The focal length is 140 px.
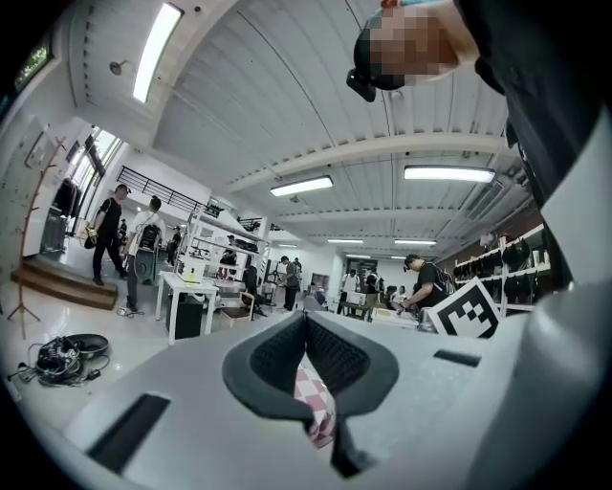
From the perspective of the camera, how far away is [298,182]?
2.204m

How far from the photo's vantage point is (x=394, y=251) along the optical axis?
4.706 metres

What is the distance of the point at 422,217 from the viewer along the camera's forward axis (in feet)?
9.107

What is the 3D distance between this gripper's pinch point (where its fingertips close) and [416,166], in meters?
2.070

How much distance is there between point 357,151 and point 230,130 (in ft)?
5.887

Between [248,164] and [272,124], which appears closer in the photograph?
[272,124]

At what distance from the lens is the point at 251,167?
8.187ft

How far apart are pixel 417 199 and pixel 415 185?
0.516m

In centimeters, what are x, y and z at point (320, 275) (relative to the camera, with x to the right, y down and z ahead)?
(55.8, 113.8, 499.4)

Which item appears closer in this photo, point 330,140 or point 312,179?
point 330,140

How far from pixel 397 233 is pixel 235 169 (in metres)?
4.866

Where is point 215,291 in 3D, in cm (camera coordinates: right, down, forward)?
(-115.9, 63.0, 164.8)

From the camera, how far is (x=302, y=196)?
3.333 meters

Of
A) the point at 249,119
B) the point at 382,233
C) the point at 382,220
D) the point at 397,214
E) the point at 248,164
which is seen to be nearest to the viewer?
the point at 249,119

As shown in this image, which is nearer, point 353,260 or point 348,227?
point 348,227

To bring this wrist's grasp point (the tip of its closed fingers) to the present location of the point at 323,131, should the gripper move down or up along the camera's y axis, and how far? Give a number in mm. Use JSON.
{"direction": "up", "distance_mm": 1475}

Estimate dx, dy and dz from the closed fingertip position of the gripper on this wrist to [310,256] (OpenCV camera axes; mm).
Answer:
(188, 467, 5196)

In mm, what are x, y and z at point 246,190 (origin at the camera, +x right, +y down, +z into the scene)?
(-1495, -1327, 3408)

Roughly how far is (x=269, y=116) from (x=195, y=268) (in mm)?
2108

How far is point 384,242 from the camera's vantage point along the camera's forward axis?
14.743 feet

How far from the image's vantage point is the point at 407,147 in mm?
1299

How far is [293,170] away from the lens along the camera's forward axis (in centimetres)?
216.7

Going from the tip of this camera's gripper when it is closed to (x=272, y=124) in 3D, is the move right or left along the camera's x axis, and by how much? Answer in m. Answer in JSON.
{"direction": "left", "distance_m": 0.437}

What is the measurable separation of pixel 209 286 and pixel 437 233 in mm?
5758

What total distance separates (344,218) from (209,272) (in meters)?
6.073

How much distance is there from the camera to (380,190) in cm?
252.9

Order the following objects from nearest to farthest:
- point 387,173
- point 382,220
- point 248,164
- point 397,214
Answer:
point 387,173, point 248,164, point 397,214, point 382,220
